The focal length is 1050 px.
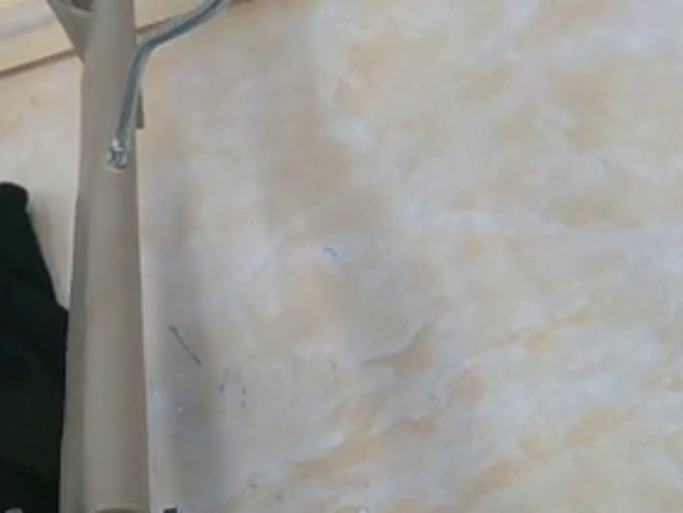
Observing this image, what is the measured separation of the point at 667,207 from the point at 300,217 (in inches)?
5.19

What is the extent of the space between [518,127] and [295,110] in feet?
0.309

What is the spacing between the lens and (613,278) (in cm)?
37.3

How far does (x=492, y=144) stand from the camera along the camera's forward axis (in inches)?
16.51

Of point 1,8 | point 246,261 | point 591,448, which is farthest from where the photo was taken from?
point 1,8

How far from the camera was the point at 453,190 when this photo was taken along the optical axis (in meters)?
0.412

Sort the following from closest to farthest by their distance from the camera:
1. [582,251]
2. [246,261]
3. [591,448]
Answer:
[591,448] → [582,251] → [246,261]

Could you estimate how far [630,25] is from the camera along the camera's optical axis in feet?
1.419

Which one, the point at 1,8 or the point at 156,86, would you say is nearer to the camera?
the point at 156,86

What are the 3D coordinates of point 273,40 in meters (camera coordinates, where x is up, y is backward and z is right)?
(0.096, -0.487, -0.033)

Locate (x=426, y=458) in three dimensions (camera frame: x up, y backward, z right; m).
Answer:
(-0.067, -0.353, 0.027)

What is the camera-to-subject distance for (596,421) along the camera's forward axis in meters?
0.345

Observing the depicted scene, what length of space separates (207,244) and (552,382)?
151 millimetres

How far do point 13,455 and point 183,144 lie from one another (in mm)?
171

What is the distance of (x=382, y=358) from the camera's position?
0.379 metres

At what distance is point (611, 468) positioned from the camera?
0.336 metres

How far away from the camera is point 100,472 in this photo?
0.475 feet

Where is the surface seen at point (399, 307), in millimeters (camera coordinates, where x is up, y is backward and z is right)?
(-19, -389, 19)

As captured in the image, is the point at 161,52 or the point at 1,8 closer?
the point at 161,52

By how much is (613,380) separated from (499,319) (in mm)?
44

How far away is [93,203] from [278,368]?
0.195 metres

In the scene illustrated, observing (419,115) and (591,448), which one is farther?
(419,115)

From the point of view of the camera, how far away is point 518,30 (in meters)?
0.448
